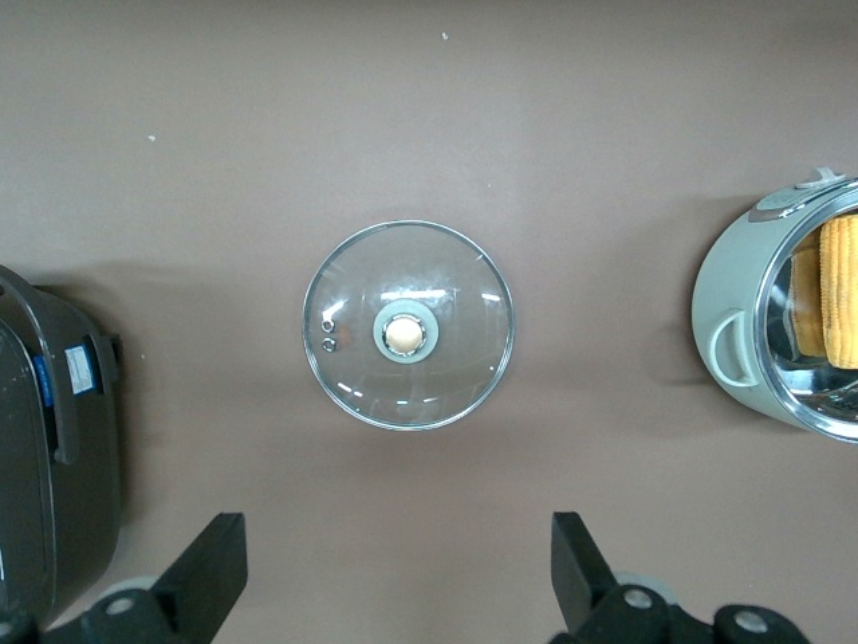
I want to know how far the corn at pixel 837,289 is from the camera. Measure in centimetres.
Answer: Roughly 51.0 centimetres.
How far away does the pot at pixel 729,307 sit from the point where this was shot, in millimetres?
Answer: Roughly 492 millimetres.
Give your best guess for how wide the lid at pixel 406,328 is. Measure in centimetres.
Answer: Roughly 23.8 centimetres.
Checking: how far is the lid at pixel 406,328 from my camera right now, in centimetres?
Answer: Roughly 53.8 centimetres.
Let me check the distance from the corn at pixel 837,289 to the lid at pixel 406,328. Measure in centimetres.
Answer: Roughly 43.0 centimetres.
